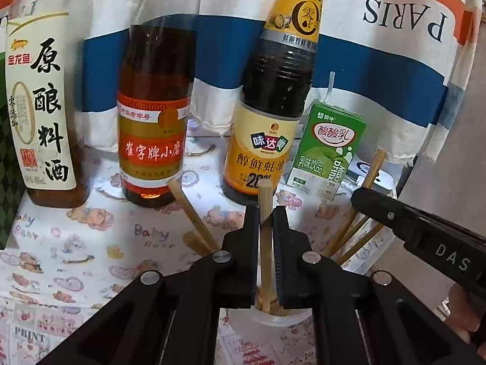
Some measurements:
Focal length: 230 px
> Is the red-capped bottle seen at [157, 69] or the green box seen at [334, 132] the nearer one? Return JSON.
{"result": "red-capped bottle"}
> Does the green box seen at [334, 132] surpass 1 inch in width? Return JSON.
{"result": true}
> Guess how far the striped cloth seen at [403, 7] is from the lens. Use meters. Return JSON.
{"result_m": 0.190}
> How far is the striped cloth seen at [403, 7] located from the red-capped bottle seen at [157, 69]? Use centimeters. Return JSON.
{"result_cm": 26.1}
